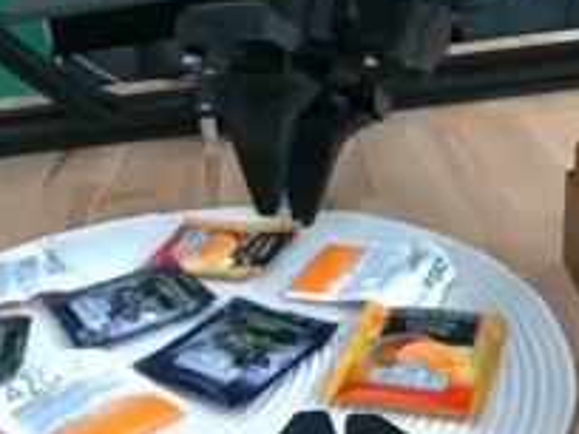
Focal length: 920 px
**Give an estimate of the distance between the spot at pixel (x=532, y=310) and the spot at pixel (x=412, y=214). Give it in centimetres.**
about 13.7 centimeters

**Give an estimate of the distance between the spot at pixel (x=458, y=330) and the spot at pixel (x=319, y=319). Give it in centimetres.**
about 6.7 centimeters

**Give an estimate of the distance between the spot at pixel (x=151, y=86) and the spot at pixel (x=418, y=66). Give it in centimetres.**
about 37.2 centimeters

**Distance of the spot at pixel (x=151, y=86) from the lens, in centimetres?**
about 82.0 centimeters

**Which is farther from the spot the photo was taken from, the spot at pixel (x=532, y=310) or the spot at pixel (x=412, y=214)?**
the spot at pixel (x=412, y=214)

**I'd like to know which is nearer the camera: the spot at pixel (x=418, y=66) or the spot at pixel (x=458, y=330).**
the spot at pixel (x=458, y=330)

